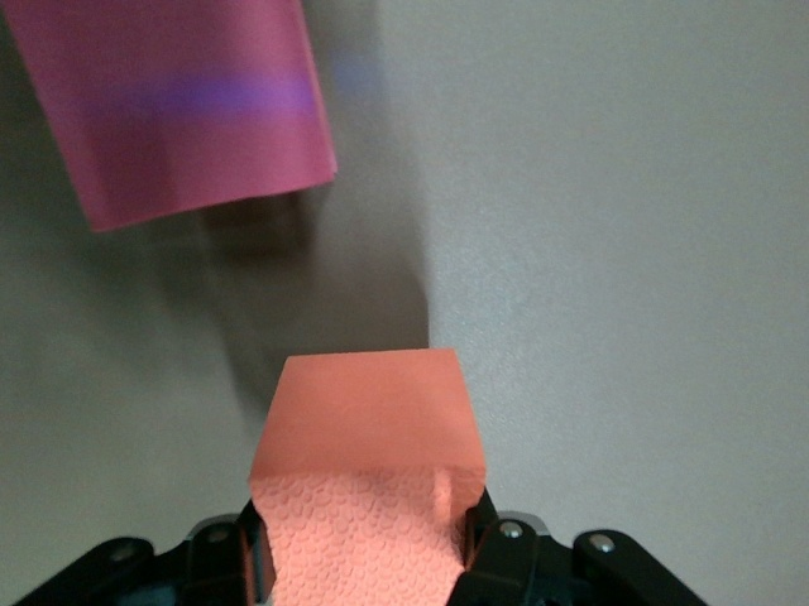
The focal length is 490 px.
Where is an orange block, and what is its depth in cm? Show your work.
Pixel: (369, 472)
Opposite edges: (250, 477), (484, 477)
Size in the image = 484 − 250 = 234 px
True size ≈ 5.6 cm
Distance from the camera = focal length × true size / size in the image = 490 × 5.6 / 234 = 11.7 cm
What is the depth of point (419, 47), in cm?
16.5
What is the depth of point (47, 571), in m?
0.209
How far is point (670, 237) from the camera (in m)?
0.196
